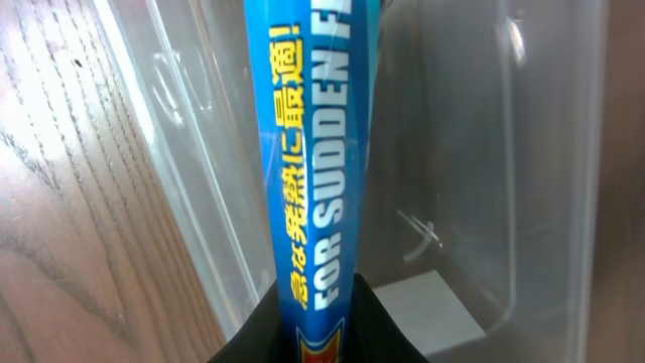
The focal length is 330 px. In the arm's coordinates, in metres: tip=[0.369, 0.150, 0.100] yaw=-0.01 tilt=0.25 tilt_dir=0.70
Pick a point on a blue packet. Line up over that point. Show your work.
Blue packet: pixel (316, 263)
Spot straight below the gripper: (285, 189)
Gap right in the image ≈ -0.006 m, ignoring height (the point only appears right of the landing spot because of the viewpoint)
Gap up in the image ≈ 0.029 m, ignoring height (the point only appears below the landing spot because of the viewpoint)
Image right, in the arm's axes = (cos(yaw), sin(yaw)) = (cos(-0.01), sin(-0.01)) = (1.000, -0.010)
Image up, in the arm's axes = (-sin(yaw), cos(yaw)) = (0.010, 1.000)
Move = gap right × image right + gap up × image up = -0.006 × (1.000, -0.010) + 0.029 × (0.010, 1.000) = (-0.006, 0.029) m
Target = tip + move = (0.369, 0.150) + (-0.006, 0.029) = (0.363, 0.179) m
Distance to move = √((-0.006)² + 0.029²) = 0.030 m
Lined up already (within 0.02 m)? 0.030 ≥ 0.02, so no
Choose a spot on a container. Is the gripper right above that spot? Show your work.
Container: pixel (478, 220)
Spot straight below the gripper: (285, 189)
Gap right in the image ≈ 0.133 m
Gap up in the image ≈ -0.029 m
Image right, in the arm's axes = (cos(yaw), sin(yaw)) = (cos(-0.01), sin(-0.01)) = (1.000, -0.010)
Image up, in the arm's axes = (-sin(yaw), cos(yaw)) = (0.010, 1.000)
Move = gap right × image right + gap up × image up = 0.133 × (1.000, -0.010) + (-0.029) × (0.010, 1.000) = (0.133, -0.030) m
Target = tip + move = (0.369, 0.150) + (0.133, -0.030) = (0.502, 0.120) m
Distance to move = √(0.133² + (-0.030)²) = 0.136 m
Lined up (within 0.02 m)? 0.136 ≥ 0.02, so no
